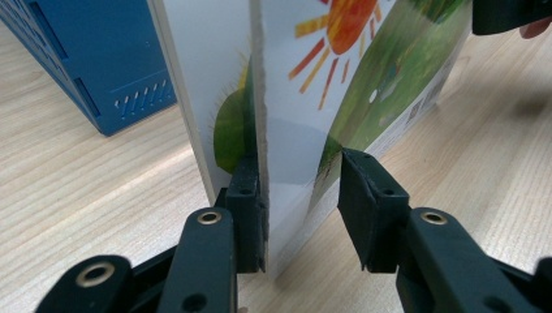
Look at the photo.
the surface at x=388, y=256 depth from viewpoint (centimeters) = 7
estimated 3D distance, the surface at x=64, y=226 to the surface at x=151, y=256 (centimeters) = 5
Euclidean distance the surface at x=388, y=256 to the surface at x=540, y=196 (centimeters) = 14
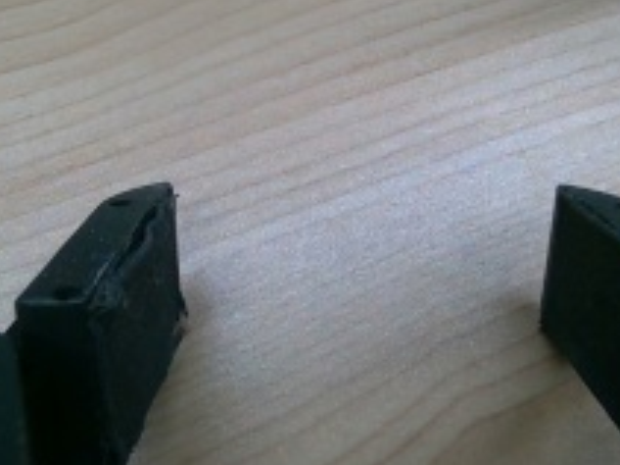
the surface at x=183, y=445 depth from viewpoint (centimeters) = 10
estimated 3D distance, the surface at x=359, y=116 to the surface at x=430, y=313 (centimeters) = 4
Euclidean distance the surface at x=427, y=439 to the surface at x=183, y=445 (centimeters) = 4
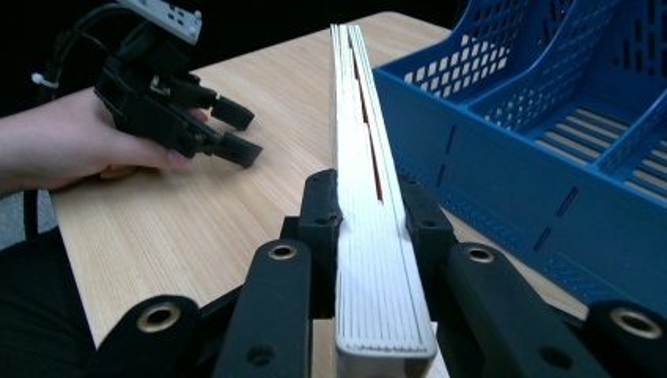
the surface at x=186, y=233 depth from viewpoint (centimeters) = 27
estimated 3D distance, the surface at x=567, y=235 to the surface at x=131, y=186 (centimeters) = 35
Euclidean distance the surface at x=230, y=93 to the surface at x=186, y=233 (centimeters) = 23
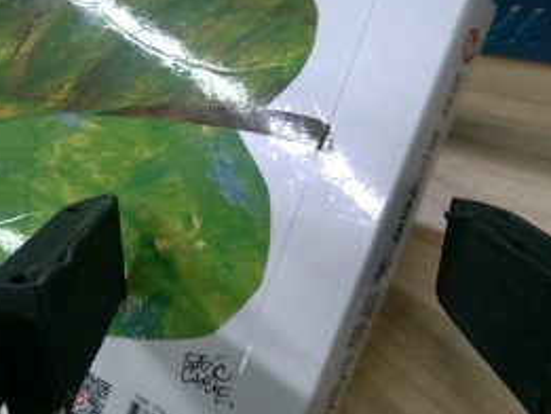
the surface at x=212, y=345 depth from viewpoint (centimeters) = 8
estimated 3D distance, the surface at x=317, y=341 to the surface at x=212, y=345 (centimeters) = 2
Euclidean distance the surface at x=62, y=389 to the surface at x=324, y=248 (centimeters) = 5
